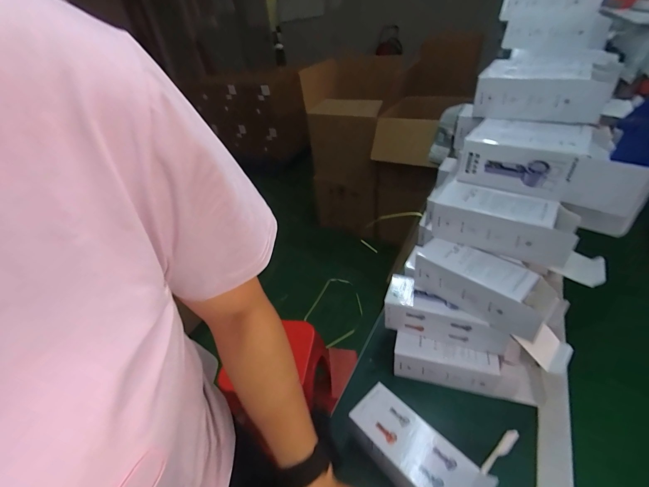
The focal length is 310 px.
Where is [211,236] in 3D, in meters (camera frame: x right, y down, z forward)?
(-0.088, -0.005, 0.238)

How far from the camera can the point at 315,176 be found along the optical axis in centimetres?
224.9

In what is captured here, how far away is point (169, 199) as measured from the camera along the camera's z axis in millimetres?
181

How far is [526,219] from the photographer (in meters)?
0.435

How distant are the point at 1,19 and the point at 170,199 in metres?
0.094

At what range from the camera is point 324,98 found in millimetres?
2013

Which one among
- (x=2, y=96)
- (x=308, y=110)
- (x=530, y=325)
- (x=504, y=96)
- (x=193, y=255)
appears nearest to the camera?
(x=2, y=96)

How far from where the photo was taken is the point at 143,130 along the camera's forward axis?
0.156m

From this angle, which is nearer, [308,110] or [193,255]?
[193,255]

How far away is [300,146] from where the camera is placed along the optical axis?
2.352 m

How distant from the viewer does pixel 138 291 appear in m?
0.156

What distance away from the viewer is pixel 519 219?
1.420 ft

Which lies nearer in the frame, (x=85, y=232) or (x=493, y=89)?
(x=85, y=232)

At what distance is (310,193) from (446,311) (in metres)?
1.937

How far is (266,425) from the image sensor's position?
1.135 ft

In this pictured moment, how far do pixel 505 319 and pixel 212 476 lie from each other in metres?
0.422

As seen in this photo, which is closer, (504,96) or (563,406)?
(563,406)

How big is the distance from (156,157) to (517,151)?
1.583ft

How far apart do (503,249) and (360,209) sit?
1.547m

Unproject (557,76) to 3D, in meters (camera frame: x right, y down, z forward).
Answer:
(0.385, -0.276, 0.505)

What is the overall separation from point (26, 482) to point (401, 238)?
1.769m

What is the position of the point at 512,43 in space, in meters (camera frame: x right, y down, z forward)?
(0.392, -0.417, 0.639)

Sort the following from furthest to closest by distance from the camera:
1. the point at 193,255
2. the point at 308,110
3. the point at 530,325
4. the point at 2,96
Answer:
the point at 308,110, the point at 530,325, the point at 193,255, the point at 2,96
